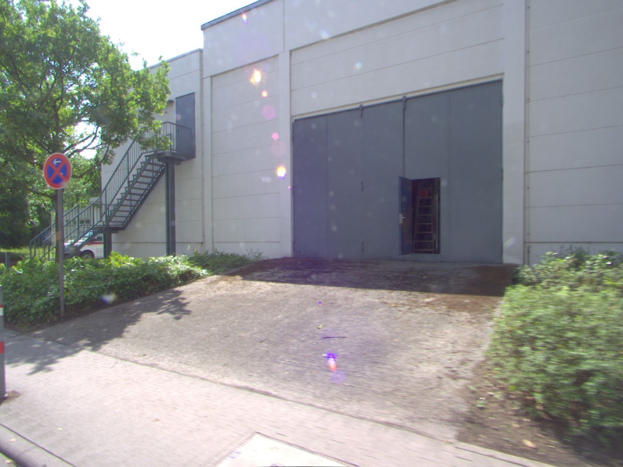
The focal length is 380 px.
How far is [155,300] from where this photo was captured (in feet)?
24.0

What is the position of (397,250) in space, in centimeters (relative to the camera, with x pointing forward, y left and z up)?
(1029, -229, -43)

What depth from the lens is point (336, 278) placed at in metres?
8.16

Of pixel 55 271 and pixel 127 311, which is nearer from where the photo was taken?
pixel 127 311

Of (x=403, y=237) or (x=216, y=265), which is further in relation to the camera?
(x=216, y=265)

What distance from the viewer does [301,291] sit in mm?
7225

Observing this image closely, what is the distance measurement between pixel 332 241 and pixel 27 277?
7.32 m

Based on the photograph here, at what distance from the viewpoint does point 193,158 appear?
45.9 feet

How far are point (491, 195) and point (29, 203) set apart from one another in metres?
25.6

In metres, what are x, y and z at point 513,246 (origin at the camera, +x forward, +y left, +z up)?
(8.81, -4.57, -0.28)

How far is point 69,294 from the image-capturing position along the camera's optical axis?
6725 mm

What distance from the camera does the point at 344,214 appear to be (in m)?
11.1

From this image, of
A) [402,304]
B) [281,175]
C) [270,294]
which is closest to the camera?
[402,304]

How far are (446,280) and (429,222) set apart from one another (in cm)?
468

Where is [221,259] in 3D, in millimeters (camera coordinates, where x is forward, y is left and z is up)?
(11505, 2732, -763)

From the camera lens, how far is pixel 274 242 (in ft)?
40.5

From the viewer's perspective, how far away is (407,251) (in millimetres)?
9645

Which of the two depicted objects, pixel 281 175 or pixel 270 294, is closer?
pixel 270 294

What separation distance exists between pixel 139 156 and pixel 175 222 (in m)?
3.88

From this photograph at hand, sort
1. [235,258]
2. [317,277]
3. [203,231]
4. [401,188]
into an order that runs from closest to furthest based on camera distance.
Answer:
[317,277], [401,188], [235,258], [203,231]

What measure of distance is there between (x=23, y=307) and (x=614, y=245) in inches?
445

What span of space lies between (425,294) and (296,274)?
3263 millimetres

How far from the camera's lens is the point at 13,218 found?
67.9ft
